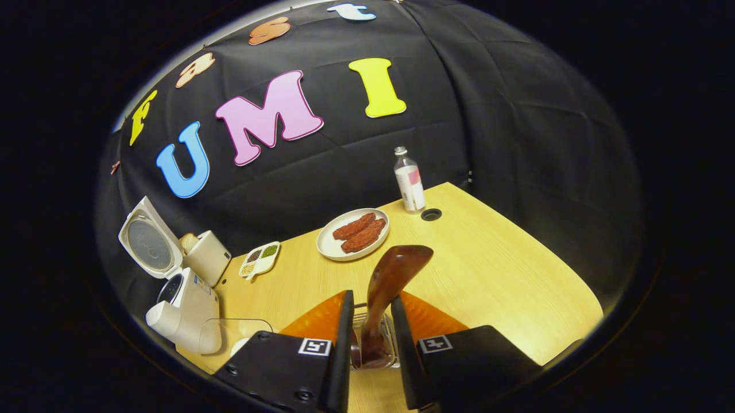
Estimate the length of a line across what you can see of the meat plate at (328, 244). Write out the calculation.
True size ≈ 19.9 cm
Edges: (317, 247), (389, 223)
Size in the image = √((389 − 317)² + (247 − 223)²) = 76 px
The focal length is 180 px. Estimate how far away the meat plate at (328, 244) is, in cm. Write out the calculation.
Depth = focal length × true size / size in the image = 180 × 19.9 / 76 = 47.1 cm
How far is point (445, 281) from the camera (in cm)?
26.2
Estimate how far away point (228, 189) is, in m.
0.55
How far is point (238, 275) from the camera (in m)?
0.46
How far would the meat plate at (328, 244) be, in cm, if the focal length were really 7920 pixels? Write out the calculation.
Depth = focal length × true size / size in the image = 7920 × 19.9 / 76 = 2073.8 cm
